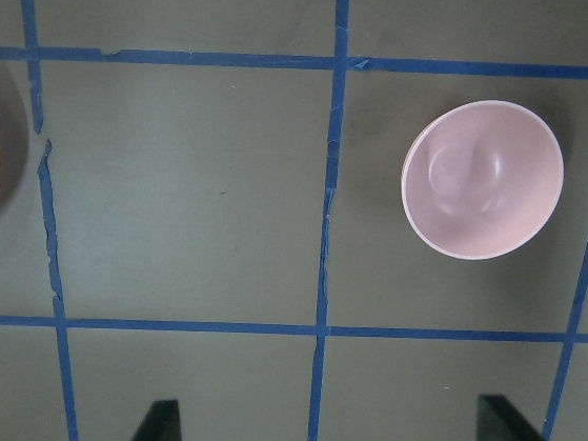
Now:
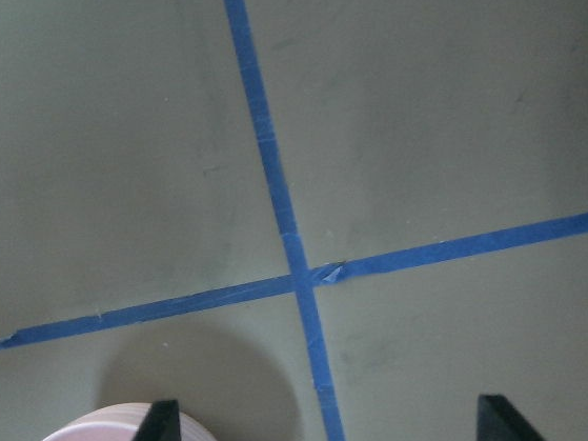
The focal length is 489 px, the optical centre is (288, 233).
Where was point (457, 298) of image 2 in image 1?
[432, 100]
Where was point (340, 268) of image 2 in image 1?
[367, 61]
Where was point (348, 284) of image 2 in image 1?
[369, 73]
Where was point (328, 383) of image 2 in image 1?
[336, 140]
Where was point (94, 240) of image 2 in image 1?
out of view
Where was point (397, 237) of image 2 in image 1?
[408, 49]
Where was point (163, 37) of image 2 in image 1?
out of view
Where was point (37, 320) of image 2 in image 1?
[139, 45]
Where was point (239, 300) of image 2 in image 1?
[294, 67]
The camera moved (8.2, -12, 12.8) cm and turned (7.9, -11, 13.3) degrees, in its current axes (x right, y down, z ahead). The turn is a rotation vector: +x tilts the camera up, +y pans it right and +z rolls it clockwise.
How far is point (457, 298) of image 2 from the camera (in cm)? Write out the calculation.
Same point in image 1: (432, 100)
Lens distortion: small
With the camera's turn undone = (432, 100) rotated by (-7.9, 11, -13.3) degrees = (505, 122)
Parallax in y = 122 − 298 = -176 px
Pixels from centre = 122 − 233 = -111 px
Depth = (focal length × move down − pixels from centre × move ahead) / parallax = (489 × (-12) − (-111) × 12.8) / (-176) = (-5868 − (-1420.8)) / (-176) = -4447.2 / (-176) = 25.3 cm
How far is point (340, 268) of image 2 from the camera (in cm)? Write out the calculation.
Same point in image 1: (367, 61)
Lens distortion: small
With the camera's turn undone = (367, 61) rotated by (-7.9, 11, -13.3) degrees = (426, 104)
Parallax in y = 104 − 268 = -164 px
Pixels from centre = 104 − 233 = -129 px
Depth = (focal length × move down − pixels from centre × move ahead) / parallax = (489 × (-12) − (-129) × 12.8) / (-164) = (-5868 − (-1651.2)) / (-164) = -4216.8 / (-164) = 25.7 cm
